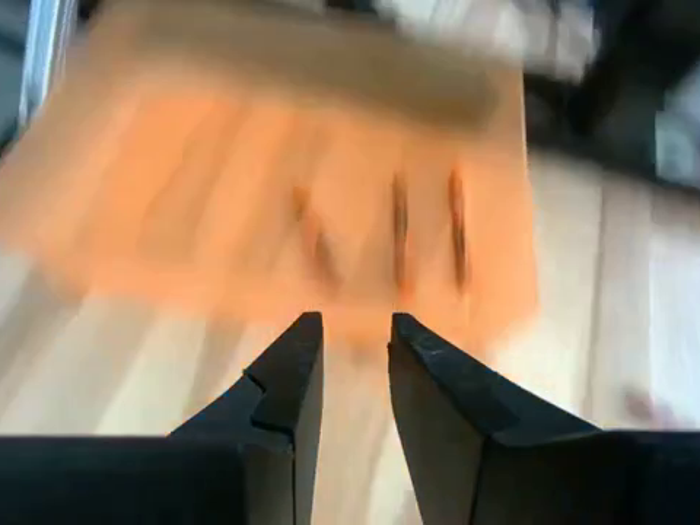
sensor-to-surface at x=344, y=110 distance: 0.33 m
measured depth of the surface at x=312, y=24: 0.29 m
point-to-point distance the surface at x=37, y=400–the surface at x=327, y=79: 0.25 m
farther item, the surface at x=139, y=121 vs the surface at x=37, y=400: the surface at x=139, y=121
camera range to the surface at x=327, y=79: 0.32 m
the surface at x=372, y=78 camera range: 0.31 m
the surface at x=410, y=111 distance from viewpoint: 0.33 m
